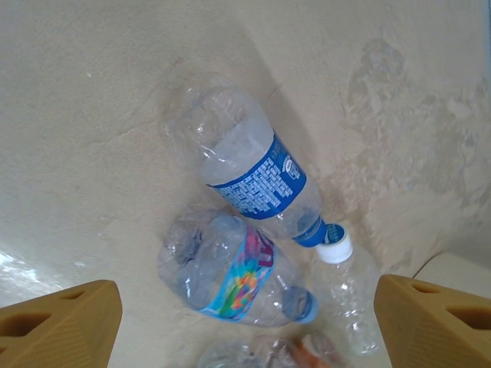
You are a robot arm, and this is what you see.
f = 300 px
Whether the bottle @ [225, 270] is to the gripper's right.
nope

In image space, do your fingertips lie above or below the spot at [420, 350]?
above

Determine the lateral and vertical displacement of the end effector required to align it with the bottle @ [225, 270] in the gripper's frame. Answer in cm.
left: 1.2 cm, down: 6.4 cm

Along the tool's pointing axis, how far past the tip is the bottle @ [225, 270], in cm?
~8.0 cm

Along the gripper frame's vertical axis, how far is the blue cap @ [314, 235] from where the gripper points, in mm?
down: 71 mm

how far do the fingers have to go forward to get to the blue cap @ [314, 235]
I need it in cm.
~12.7 cm

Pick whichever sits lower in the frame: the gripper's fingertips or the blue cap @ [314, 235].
the gripper's fingertips

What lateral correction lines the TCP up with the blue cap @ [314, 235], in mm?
right: 56 mm

